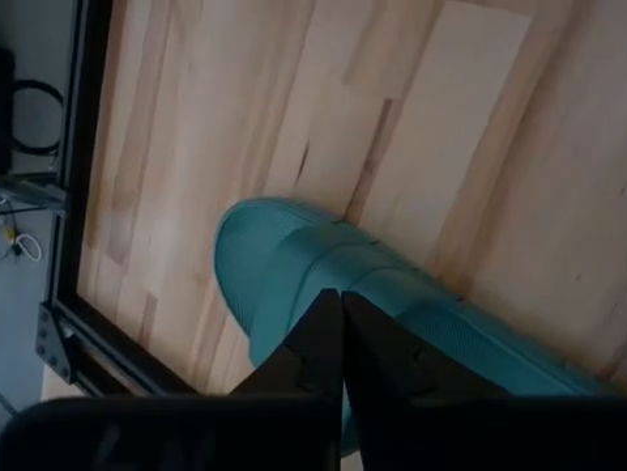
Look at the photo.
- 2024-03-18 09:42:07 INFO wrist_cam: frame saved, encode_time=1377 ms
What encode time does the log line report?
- The log line reports an encode time of 1377 ms.
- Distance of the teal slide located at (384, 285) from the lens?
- Roughly 19.2 cm.
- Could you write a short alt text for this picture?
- A robot's wrist camera looks down at a slip-on sandal on a wooden tabletop, with dark gripper jaws in the foreground.
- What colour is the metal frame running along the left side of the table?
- The frame on the left is black.
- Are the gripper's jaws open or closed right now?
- They look closed.
